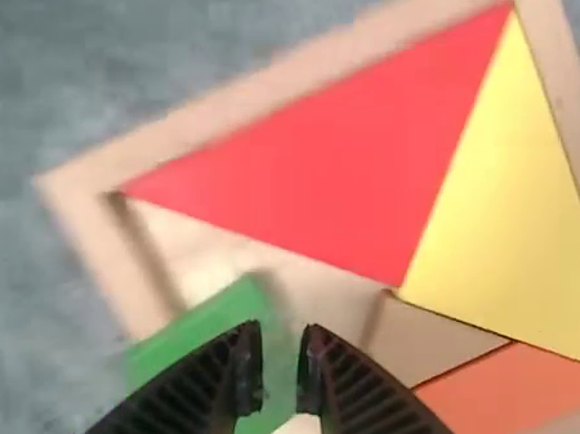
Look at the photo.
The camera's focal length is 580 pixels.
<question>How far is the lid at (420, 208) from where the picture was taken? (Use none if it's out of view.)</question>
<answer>none</answer>
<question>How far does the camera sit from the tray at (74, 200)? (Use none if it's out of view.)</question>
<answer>13.4 cm</answer>
